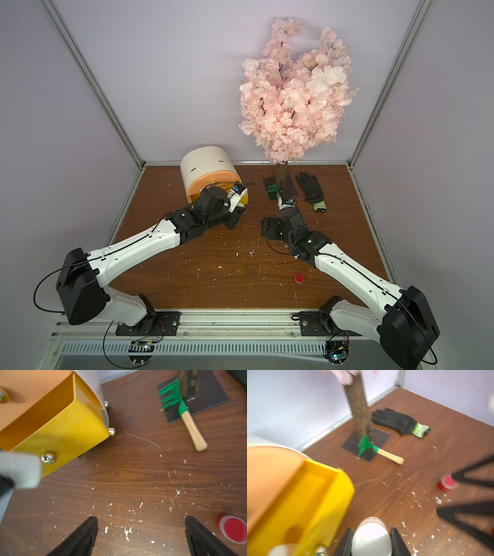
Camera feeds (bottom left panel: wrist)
> Moving forward 200mm along where it's aimed, does the hand stay short of the open yellow drawer located at column 60, row 434?
A) No
B) Yes
A
> which direction should the robot hand go, and how much, to face the open yellow drawer located at column 60, row 434 straight on
A) right: 125mm / down: 52mm
B) left: 125mm / up: 52mm
C) left: 125mm / down: 52mm
D) right: 125mm / up: 52mm
B
